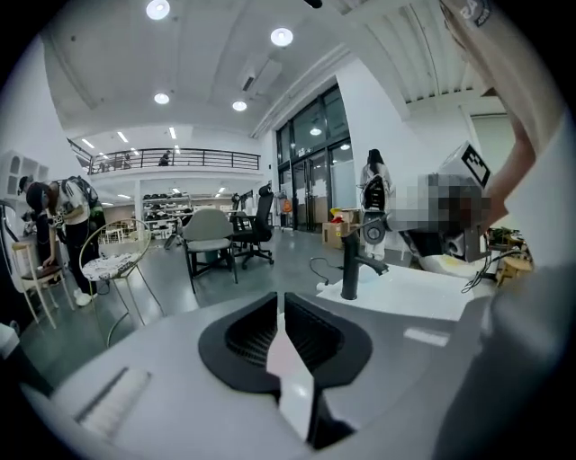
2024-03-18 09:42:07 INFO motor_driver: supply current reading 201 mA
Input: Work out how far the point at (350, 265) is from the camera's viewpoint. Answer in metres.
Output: That's 0.31 metres.
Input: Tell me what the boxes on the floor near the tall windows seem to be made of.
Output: Cardboard
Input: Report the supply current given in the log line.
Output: The supply current reading is 201 mA.
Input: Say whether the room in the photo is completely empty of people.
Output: No, it isn't.
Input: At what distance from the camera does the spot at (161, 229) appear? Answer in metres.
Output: Looks like 4.36 metres.
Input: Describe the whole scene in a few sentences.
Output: A wide fisheye view shows a bright, white-walled indoor space with chairs, tables and a railed upper level at the back. A few people are standing around, one of them bending over on the left and another near the tall dark-framed windows. Black and grey gripper parts fill the foreground, and an arm reaches in from the right.
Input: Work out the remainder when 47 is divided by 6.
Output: 5
